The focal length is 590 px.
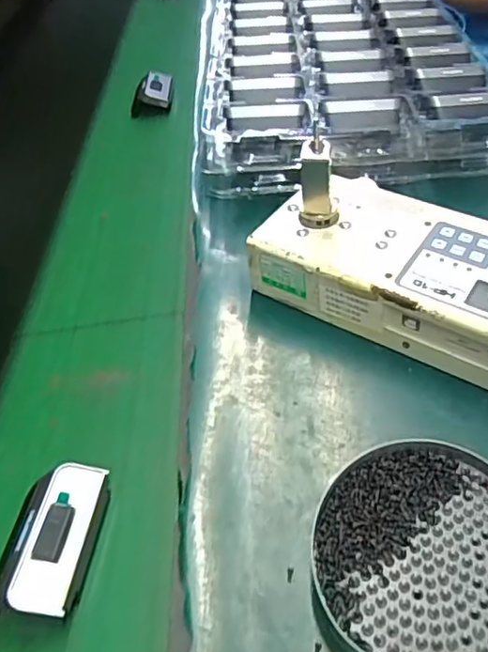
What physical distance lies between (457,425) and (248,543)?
0.463 ft

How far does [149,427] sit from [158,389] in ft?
0.099

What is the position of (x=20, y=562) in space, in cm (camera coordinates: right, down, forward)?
(-10.9, 11.3, 33.5)

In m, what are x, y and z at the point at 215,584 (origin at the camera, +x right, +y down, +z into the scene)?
(-0.012, 0.126, 0.325)

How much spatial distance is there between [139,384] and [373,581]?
20.1 cm

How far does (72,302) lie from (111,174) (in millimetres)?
190

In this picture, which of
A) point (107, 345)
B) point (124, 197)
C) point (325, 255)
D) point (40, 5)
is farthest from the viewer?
point (40, 5)

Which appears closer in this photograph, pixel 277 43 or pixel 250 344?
pixel 250 344

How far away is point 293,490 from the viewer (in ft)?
1.164

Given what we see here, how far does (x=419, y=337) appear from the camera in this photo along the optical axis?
388mm

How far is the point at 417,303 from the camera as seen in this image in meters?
0.370

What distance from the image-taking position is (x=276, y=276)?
43.7 centimetres

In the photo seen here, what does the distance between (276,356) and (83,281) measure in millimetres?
188

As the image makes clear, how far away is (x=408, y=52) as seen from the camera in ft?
1.883

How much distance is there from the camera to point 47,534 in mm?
345

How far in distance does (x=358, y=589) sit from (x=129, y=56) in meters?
0.764

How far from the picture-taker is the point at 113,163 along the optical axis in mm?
639

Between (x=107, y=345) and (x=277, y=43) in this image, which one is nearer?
(x=107, y=345)

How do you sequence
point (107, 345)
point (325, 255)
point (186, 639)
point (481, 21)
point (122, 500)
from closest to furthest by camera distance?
point (186, 639)
point (122, 500)
point (325, 255)
point (107, 345)
point (481, 21)

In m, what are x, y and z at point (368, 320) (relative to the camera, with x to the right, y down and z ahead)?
(0.086, -0.005, 0.404)

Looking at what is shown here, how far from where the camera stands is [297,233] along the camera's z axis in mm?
429

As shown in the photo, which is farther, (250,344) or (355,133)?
(355,133)

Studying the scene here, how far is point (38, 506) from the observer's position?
13.83 inches
